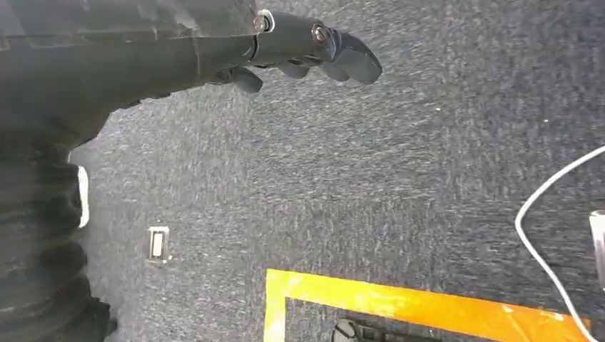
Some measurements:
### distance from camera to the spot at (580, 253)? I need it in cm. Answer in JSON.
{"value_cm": 42.1}

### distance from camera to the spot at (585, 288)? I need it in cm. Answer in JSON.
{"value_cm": 41.4}

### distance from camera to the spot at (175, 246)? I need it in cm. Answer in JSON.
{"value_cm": 90.0}

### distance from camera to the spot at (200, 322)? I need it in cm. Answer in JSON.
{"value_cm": 80.4}

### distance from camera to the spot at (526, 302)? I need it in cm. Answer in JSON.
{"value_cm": 44.3}

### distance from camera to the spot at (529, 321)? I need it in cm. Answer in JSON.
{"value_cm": 43.8}

